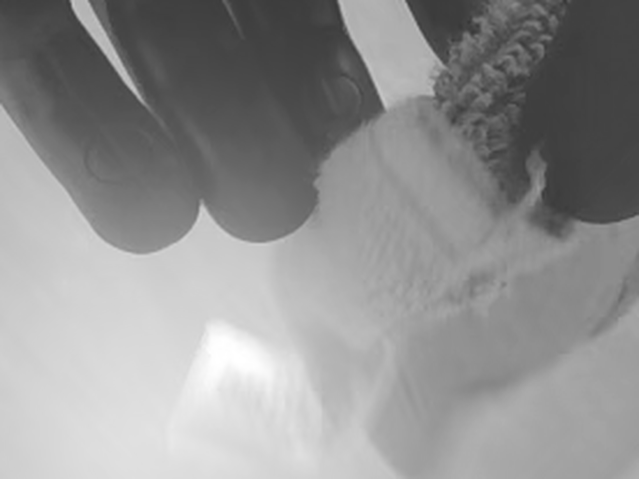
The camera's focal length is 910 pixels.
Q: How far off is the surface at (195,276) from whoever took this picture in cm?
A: approx. 57.7cm
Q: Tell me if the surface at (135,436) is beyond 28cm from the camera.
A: yes
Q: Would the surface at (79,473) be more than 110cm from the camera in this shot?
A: no
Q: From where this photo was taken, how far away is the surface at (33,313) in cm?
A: approx. 58.0cm
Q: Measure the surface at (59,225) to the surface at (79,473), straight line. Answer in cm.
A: approx. 15.6cm
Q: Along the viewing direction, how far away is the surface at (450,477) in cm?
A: approx. 56.8cm
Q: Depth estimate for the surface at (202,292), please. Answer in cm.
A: approx. 57.6cm
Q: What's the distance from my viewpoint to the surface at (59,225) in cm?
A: approx. 58.5cm
